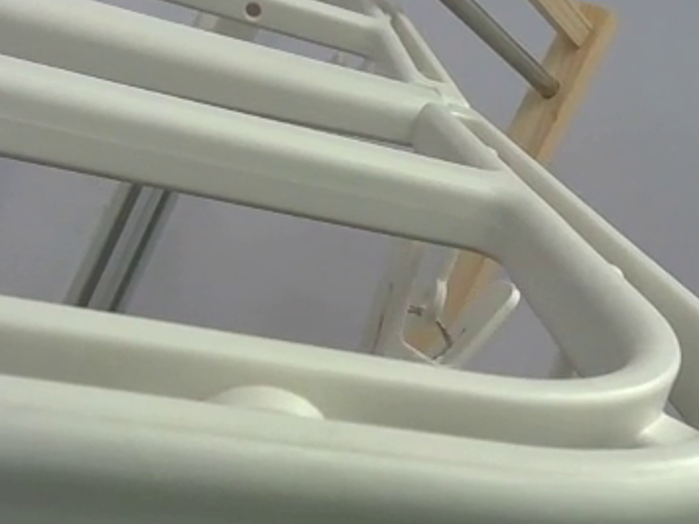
Given point (359, 459) and point (640, 349), return the one farther from the camera.
point (640, 349)
Please report the distance between the lens and point (351, 467).
6.8 cm
Distance, point (640, 349) to point (335, 369)?
3.9 cm
Tell me the distance from the viewpoint to point (130, 359).
7.9 cm
